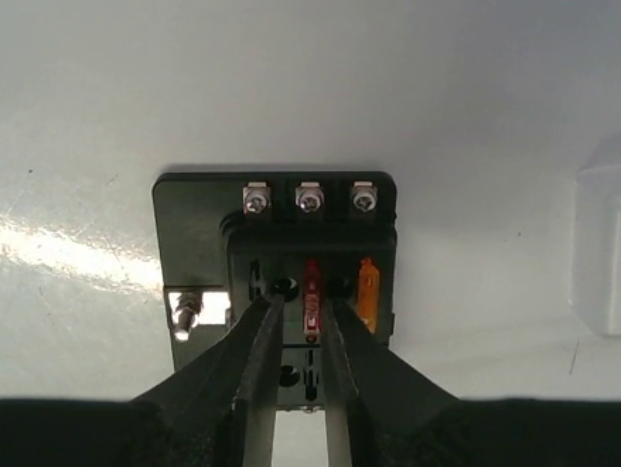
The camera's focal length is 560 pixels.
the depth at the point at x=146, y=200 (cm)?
16
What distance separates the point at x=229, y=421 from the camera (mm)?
67
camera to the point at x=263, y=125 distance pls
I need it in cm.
16
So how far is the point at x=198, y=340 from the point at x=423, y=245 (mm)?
77
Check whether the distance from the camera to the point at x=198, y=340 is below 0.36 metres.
Yes
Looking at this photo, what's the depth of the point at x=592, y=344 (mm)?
189
